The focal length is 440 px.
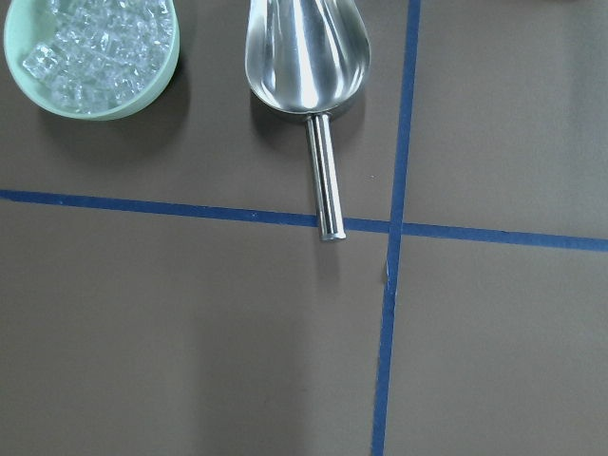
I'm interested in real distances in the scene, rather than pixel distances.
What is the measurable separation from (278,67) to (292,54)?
15 millimetres

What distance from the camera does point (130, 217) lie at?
377mm

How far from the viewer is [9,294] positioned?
0.379 meters

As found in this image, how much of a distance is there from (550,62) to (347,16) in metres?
0.174

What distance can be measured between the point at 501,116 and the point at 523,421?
24.6cm

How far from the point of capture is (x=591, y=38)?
36.3 cm

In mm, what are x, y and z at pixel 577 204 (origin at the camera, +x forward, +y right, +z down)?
(354, 220, -18)

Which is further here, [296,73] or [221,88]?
[221,88]

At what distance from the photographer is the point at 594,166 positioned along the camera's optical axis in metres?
0.355

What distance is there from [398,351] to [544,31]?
0.292 meters

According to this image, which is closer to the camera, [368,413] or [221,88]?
[368,413]

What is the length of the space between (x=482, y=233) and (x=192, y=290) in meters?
0.244

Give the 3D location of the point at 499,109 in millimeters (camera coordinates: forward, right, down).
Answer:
(363, 160, -97)

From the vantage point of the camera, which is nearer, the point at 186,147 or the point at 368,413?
the point at 368,413

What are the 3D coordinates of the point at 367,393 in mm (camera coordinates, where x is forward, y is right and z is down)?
(355, 50, 135)

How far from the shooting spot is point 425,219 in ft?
1.184

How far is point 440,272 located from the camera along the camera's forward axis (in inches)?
14.08

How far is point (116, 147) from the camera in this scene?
38.2 centimetres

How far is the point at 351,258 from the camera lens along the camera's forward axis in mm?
363

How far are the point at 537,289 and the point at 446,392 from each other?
111 millimetres

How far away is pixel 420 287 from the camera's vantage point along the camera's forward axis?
14.08 inches
